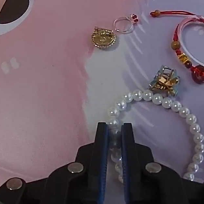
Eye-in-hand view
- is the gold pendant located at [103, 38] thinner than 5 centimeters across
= yes
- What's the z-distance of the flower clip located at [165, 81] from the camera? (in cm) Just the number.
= 14.2
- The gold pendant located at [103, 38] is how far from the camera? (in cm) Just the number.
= 15.9
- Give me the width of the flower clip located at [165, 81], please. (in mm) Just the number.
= 19
